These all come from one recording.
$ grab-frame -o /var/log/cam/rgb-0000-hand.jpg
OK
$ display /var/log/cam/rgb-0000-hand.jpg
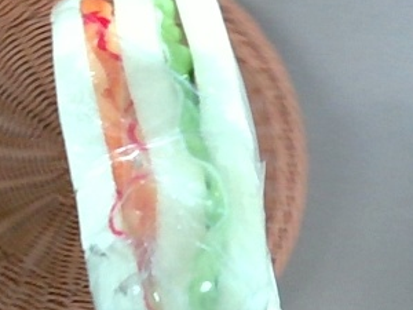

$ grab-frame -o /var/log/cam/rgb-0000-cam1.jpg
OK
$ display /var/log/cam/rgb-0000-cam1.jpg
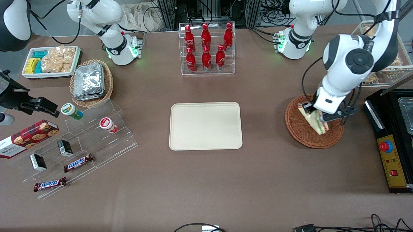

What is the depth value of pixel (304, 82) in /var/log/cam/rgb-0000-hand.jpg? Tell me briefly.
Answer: 14.7 inches from the camera.
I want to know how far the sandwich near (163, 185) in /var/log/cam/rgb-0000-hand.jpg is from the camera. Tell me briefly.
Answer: 4.8 inches from the camera.
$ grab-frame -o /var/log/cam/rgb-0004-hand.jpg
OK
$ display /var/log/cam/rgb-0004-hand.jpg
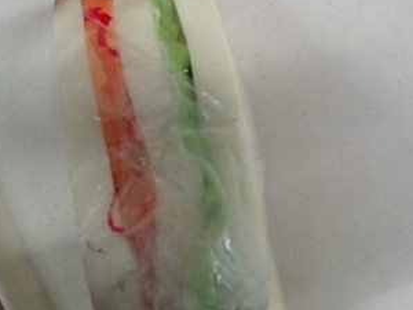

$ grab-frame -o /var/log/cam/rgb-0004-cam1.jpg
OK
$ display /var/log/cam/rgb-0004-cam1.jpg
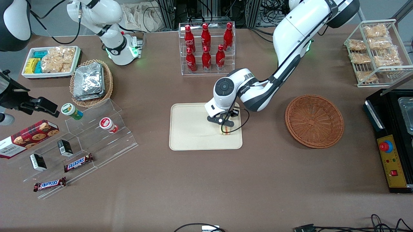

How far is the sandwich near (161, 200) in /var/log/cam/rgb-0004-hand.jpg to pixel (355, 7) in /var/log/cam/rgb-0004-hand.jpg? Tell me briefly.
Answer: Somewhere around 3.8 inches.
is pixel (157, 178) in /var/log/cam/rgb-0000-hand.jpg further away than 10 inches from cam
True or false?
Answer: False
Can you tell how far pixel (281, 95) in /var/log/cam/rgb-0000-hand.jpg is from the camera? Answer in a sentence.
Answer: It's 12.6 inches away.
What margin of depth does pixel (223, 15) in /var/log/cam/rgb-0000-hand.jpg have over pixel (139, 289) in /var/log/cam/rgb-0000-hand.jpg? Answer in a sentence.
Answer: It's 7.8 inches deeper.
